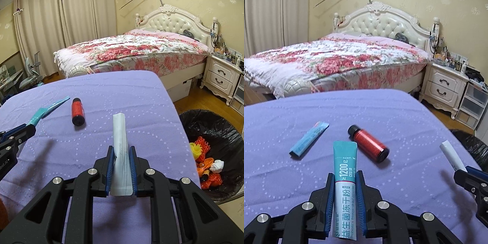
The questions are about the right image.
Prompt: Please work out how wide the red bottle @ <368, 144> is.
Response: 2.6 cm

Prompt: What's the camera's distance to the red bottle @ <368, 144>?
Response: 19.8 cm

